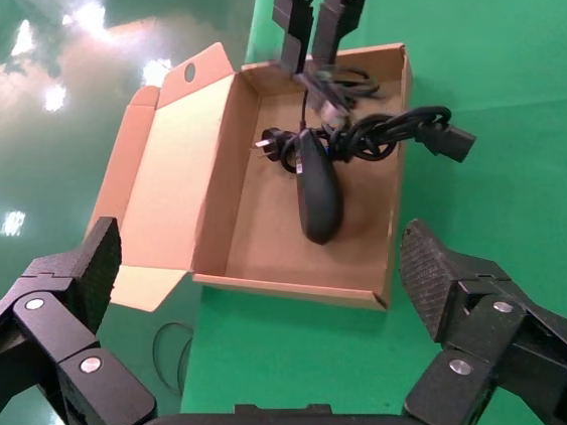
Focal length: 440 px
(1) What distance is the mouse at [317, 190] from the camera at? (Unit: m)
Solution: 0.376 m
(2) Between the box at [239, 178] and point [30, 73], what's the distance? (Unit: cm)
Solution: 221.4 cm
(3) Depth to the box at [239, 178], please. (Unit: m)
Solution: 0.474 m
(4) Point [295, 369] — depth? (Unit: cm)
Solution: 37.8 cm
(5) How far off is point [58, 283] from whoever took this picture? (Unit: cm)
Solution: 11.0 cm
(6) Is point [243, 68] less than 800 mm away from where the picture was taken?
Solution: Yes
